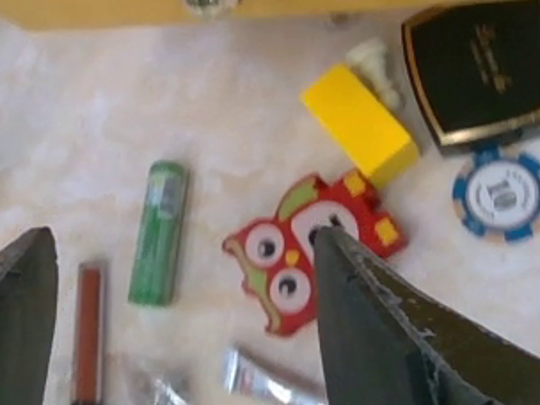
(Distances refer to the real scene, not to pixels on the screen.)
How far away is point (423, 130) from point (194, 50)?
0.424 feet

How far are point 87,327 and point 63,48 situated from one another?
0.164 m

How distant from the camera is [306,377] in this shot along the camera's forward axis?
1.100 feet

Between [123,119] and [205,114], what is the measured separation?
4.8cm

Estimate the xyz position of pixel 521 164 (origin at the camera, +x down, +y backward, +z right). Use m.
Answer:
(-0.016, -0.326, 0.103)

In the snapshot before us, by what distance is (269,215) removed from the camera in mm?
361

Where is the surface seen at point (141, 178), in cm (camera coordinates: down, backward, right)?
(-1.3, -38.9, -6.6)

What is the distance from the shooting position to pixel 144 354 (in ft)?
1.193

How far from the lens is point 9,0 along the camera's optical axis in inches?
11.17

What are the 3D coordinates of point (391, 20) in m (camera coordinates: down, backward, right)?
(-0.087, -0.366, 0.057)

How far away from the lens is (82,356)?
0.363 meters

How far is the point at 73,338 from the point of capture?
0.367 m

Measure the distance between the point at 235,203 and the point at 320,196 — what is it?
0.050 metres

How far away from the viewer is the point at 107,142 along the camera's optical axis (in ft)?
1.320

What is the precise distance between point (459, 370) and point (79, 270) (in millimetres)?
313

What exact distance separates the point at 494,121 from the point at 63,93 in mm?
233

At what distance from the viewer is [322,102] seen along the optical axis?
0.340 m

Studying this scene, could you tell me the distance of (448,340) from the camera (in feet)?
0.313
